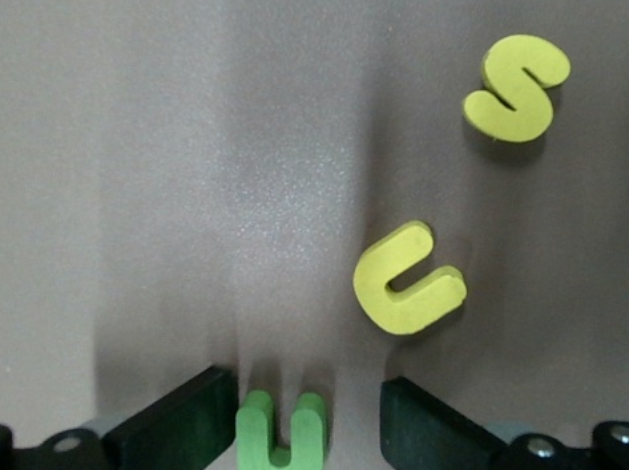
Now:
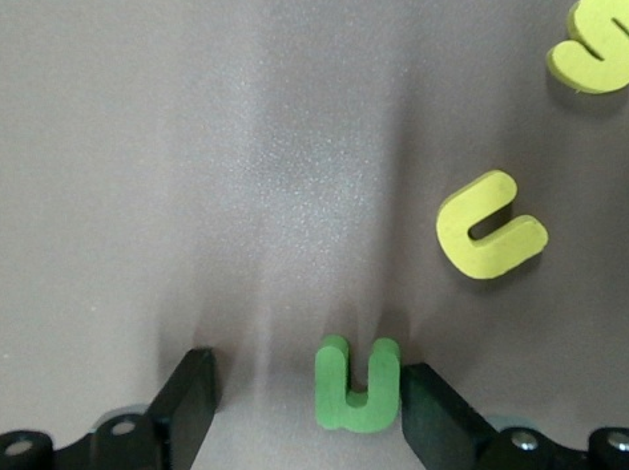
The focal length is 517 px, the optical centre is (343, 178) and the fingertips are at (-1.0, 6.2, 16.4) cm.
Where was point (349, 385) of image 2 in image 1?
[273, 443]
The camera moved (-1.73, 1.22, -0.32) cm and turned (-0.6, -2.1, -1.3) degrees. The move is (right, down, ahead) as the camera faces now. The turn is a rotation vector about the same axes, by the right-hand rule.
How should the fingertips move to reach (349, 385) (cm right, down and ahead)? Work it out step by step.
In image 1: (273, 443)
Lens distortion: small
Without the rotation = (273, 443) rotated by (0.6, 2.1, 1.3) degrees = (287, 434)
Parallax in x = 287 - 349 = -62 px
Pixels from centre = 287 - 343 = -56 px
Depth = (focal length * move right - pixels from centre * move ahead) / parallax = (517 * (-1.73) - (-56) * (-0.32)) / (-62) = (-894.41 - 17.92) / (-62) = -912.33 / (-62) = 14.7 cm
Right of the camera = (x - centre x) * depth / focal length = (349 - 343) * 14.7 / 517 = 0.2 cm
Down from the camera = (y - centre y) * depth / focal length = (385 - 178) * 14.7 / 517 = 5.9 cm
Offset = (right, down, depth) - fingertips = (0.2, 5.9, 14.7) - (-1.0, 6.2, 16.4) = (1.2, -0.3, -1.7) cm
Between the fingers? yes
